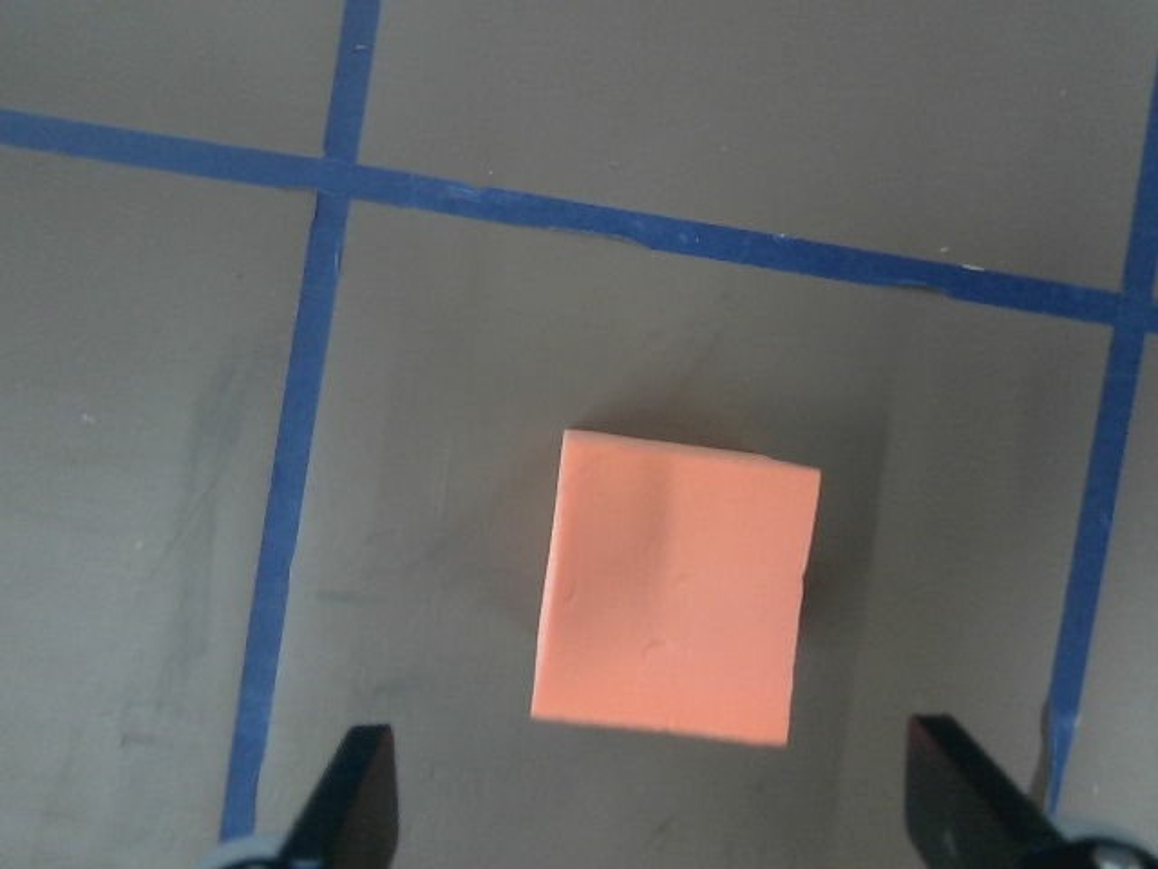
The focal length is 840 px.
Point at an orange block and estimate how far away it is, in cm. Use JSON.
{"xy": [673, 589], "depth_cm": 18.6}
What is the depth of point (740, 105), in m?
0.24
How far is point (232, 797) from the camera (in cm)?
24.5
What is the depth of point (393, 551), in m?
0.24
